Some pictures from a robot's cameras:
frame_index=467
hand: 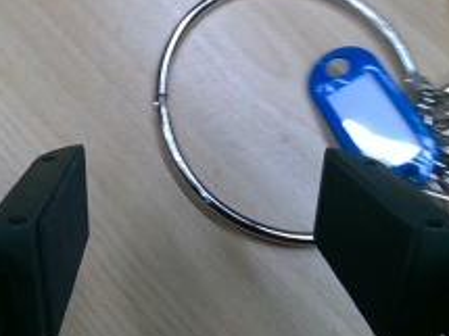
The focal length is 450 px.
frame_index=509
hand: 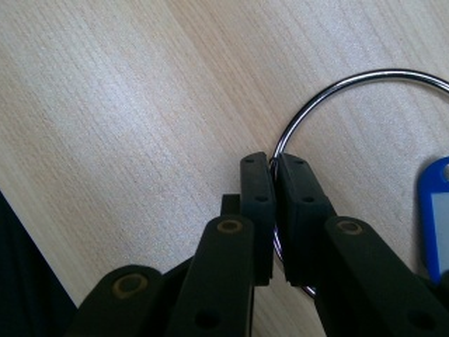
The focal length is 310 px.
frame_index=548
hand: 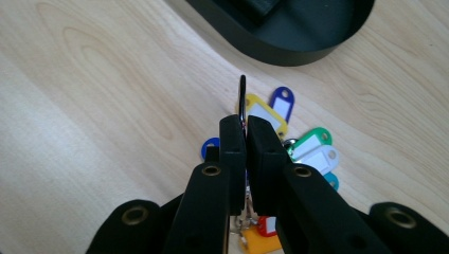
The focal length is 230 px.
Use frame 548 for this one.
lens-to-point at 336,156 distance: 8 inches
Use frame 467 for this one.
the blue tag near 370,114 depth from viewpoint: 5 inches
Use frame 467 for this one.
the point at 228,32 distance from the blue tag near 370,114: 2 inches
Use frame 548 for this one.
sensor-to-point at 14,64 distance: 7 inches
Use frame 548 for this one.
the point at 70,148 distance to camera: 7 inches
